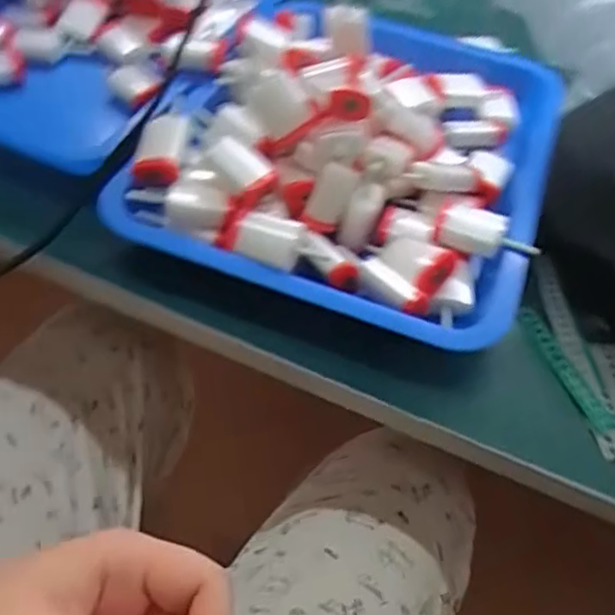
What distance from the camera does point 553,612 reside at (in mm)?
943

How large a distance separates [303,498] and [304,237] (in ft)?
0.638

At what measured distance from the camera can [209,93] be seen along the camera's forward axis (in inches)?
19.86

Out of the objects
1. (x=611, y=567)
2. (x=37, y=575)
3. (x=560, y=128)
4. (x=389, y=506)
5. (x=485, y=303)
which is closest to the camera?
(x=37, y=575)

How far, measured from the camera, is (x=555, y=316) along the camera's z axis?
42.7cm

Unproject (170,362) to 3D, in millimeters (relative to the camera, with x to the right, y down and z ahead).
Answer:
(-124, 50, 607)

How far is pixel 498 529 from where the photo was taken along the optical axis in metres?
0.949

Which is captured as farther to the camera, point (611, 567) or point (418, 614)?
point (611, 567)

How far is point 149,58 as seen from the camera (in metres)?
0.557

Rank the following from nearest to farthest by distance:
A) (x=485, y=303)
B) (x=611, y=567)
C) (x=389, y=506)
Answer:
(x=485, y=303) → (x=389, y=506) → (x=611, y=567)

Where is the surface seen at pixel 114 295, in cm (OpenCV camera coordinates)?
(-12.2, -0.8, 42.1)

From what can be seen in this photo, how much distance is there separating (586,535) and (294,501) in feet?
1.978

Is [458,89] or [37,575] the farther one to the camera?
[458,89]

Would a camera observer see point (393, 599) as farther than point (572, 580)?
No

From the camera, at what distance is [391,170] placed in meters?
0.451

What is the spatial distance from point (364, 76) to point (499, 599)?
0.791 m

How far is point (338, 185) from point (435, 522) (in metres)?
0.230

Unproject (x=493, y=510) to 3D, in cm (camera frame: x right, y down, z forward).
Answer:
(26.2, 28.6, 94.5)

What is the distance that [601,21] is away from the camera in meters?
0.600

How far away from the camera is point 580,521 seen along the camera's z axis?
913mm

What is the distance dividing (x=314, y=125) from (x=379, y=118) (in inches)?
2.75

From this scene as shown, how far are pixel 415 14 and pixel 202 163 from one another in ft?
1.348

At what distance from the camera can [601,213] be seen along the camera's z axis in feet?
1.425
